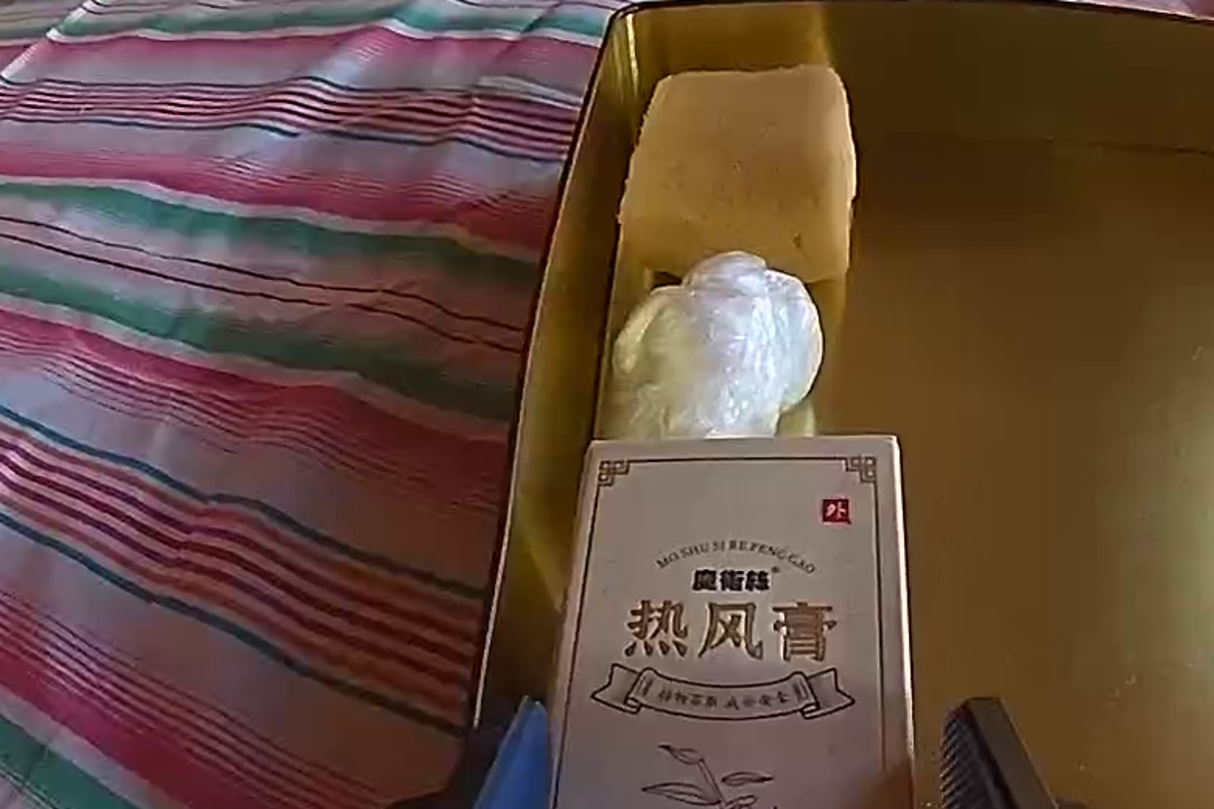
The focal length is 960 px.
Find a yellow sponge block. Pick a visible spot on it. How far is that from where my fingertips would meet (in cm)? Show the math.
Where the fingertips would meet: pixel (738, 714), depth ≈ 13.1 cm
Yellow sponge block: pixel (743, 159), depth ≈ 23.5 cm
Forward = object depth - fingertip depth = 23.5 - 13.1 = 10.4 cm
Right of the fingertips ≈ 0.1 cm
Down from the fingertips ≈ -11.3 cm
Total distance = √(forward² + right² + down²) = √(10.4² + 0.1² + (-11.3)²) = 15.4 cm
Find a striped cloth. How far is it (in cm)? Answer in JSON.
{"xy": [111, 363], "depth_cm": 24.6}
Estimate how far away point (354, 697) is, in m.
0.19
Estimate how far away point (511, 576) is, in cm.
14.4
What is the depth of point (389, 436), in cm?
22.8
